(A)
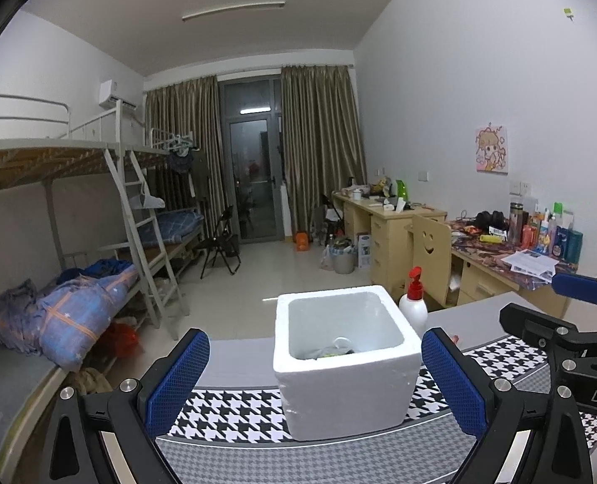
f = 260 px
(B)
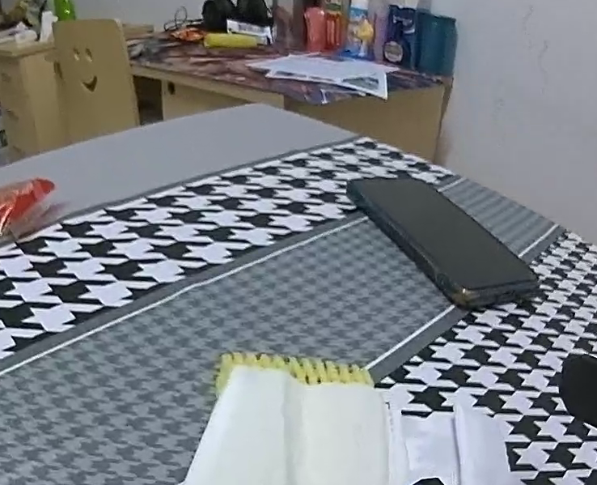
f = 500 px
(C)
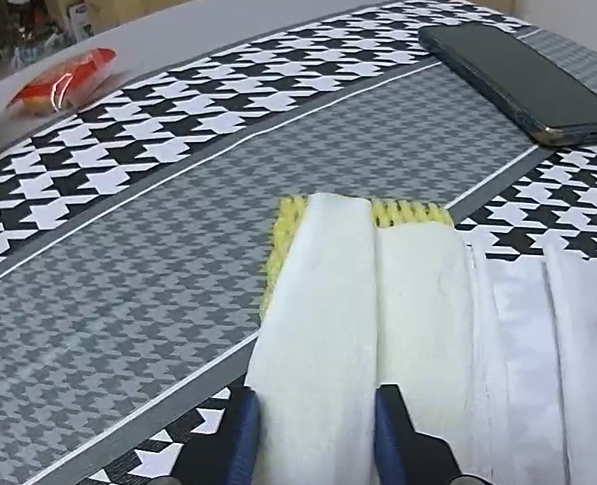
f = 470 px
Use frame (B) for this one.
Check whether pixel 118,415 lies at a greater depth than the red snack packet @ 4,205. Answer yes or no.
no

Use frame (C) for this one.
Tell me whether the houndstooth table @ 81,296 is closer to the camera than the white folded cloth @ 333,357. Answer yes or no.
no

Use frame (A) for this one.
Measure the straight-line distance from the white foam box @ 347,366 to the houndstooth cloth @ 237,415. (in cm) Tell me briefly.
Best guess: 23.8 cm.

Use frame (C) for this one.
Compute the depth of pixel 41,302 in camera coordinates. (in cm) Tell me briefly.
About 17.6 cm.

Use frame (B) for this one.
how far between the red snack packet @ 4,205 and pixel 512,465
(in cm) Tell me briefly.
Estimated: 35.0 cm.

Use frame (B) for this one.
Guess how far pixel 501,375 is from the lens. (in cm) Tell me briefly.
About 24.2 cm from the camera.

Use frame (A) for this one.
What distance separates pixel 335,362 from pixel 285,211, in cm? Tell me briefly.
Around 375.1 cm.

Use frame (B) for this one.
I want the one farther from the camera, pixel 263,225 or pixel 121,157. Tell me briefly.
Looks like pixel 121,157.

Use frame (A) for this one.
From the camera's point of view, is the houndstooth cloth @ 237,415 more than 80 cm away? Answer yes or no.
no

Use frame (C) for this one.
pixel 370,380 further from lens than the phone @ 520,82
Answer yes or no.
no

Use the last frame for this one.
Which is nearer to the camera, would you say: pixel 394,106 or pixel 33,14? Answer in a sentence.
It looks like pixel 394,106 is nearer.

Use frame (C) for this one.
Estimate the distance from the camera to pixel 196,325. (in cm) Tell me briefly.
About 16.4 cm.

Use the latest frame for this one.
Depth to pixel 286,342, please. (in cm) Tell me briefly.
Somewhere near 13.1 cm.

